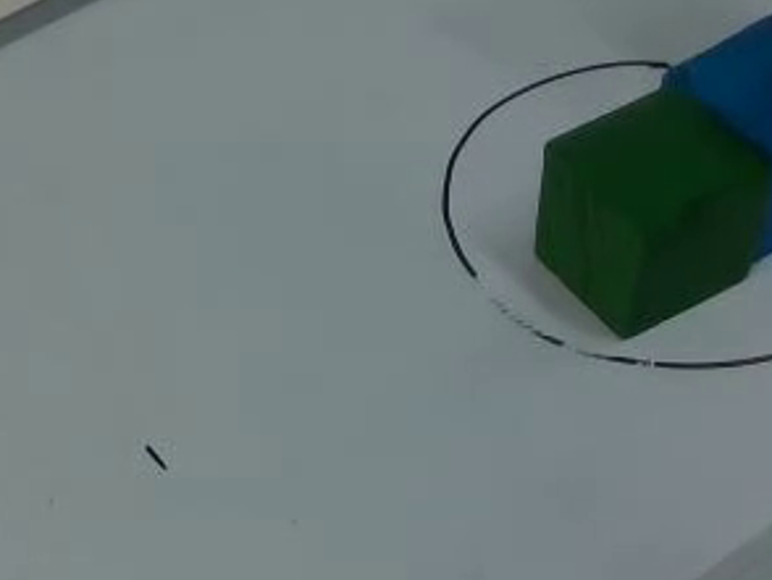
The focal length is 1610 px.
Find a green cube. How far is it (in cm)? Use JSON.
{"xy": [655, 192], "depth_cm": 48.6}
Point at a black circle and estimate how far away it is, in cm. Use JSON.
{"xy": [613, 358], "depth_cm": 51.2}
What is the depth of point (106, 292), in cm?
55.8
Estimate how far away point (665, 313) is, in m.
0.515
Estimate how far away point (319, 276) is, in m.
0.550
